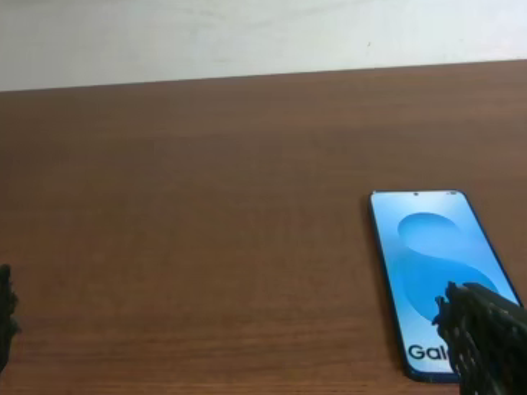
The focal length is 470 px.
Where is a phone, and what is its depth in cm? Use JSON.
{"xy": [435, 250], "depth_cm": 32.3}
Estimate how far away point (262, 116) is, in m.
0.53
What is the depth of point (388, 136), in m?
0.47
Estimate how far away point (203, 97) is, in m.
0.58
